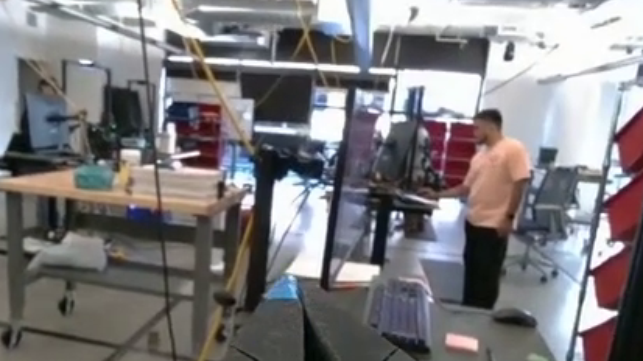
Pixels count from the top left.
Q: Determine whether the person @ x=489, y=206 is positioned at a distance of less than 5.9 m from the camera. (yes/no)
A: Yes
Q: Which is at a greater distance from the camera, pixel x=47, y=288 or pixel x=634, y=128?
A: Farther: pixel x=47, y=288
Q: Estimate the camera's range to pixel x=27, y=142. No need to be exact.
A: Maybe 3.6 m.
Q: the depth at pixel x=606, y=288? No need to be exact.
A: 2.5 m or so.
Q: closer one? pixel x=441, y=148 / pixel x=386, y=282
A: Closer: pixel x=386, y=282
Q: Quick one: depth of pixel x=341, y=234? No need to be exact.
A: Estimated at 1.2 m.
